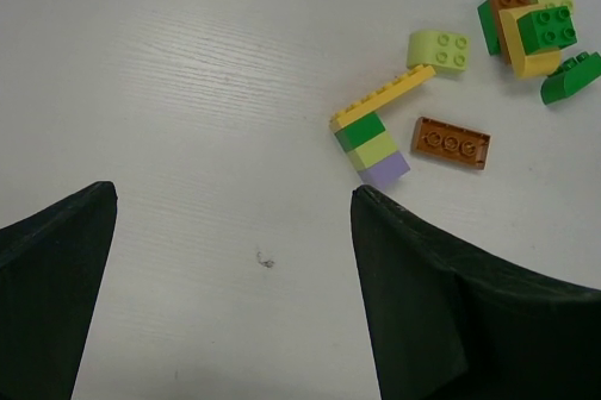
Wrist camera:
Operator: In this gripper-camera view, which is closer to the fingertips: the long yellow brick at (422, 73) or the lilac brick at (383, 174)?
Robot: lilac brick
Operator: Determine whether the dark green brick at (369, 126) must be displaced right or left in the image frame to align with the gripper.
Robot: left
